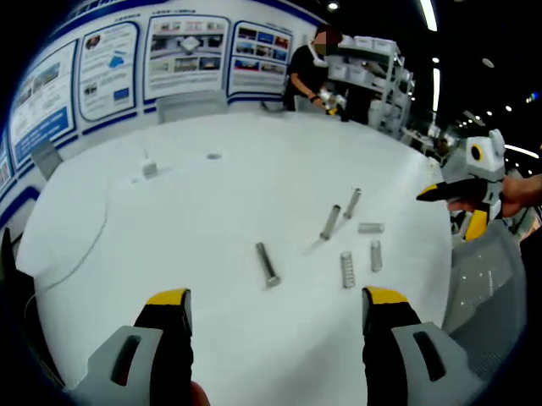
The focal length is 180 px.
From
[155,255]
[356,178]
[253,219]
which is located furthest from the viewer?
[356,178]

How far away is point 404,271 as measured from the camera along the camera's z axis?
0.218m

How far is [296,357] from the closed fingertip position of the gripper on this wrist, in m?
0.090

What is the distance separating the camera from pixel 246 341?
0.454 feet

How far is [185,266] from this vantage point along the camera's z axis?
194 mm

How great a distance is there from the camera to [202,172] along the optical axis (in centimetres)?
36.9

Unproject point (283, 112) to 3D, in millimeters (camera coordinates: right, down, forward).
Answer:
(53, -547, 941)

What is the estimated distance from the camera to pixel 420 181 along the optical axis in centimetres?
55.3

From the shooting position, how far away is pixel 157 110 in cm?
68.6

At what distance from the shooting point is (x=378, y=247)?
0.248m

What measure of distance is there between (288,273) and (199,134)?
586 mm

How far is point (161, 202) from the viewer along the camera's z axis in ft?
0.907

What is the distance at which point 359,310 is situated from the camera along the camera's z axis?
0.171 m

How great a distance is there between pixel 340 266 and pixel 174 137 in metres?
0.654

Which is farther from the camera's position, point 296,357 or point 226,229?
point 226,229

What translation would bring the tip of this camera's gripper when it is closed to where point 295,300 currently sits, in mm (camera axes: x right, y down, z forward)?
(20, 46, 65)

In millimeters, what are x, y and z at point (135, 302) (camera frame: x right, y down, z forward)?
(-159, 109, 139)

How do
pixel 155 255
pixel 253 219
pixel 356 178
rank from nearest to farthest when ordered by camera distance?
1. pixel 155 255
2. pixel 253 219
3. pixel 356 178

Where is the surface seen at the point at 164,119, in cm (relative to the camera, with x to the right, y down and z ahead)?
(-57.3, -46.0, 73.4)

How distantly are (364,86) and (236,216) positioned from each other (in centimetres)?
236.6

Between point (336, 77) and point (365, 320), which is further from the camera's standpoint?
point (336, 77)

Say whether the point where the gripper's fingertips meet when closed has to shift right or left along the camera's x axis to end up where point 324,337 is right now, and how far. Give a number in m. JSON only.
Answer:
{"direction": "right", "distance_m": 0.049}

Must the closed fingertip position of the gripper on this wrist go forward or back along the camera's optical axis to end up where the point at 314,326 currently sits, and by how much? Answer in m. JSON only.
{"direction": "forward", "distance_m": 0.042}

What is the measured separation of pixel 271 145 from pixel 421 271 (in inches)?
20.32

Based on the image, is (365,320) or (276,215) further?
(276,215)

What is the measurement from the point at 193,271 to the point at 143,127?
6.700 feet

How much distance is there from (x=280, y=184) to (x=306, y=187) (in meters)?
0.056
